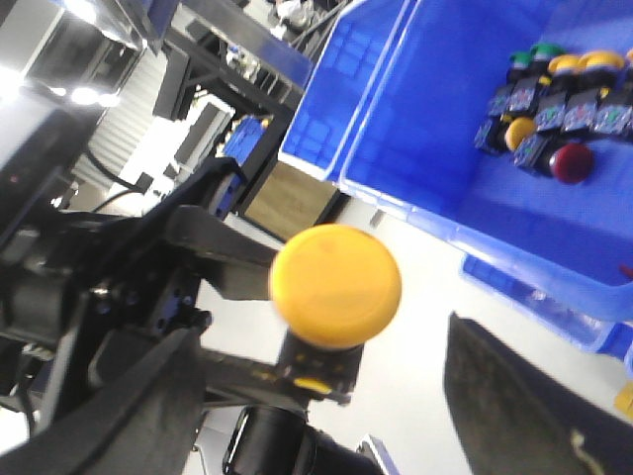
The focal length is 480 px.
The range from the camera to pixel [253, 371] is 17.3 centimetres.
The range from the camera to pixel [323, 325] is 13.0 centimetres.
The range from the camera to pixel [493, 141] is 57.4 centimetres.
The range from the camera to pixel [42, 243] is 18.6 centimetres.
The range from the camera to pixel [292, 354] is 16.6 centimetres.
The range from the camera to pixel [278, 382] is 17.0 centimetres.
